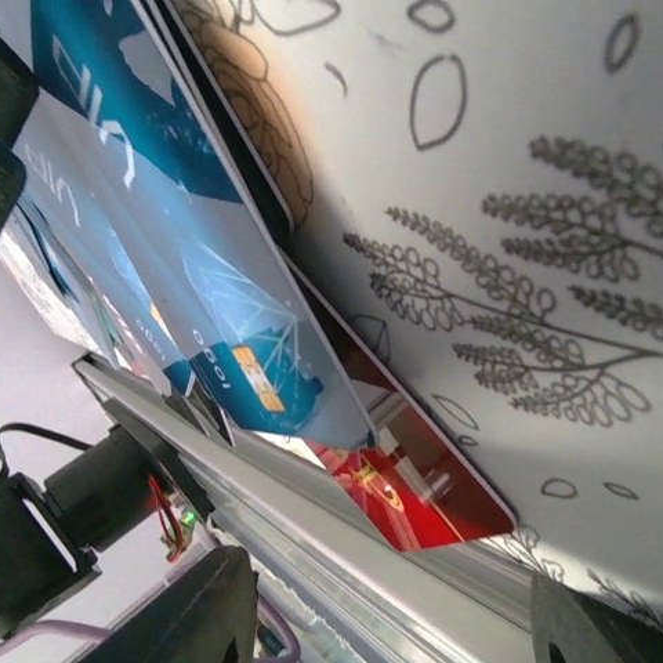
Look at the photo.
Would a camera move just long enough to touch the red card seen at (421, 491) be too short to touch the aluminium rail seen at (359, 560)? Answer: yes
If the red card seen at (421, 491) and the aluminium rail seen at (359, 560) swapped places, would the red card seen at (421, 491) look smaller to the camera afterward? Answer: yes
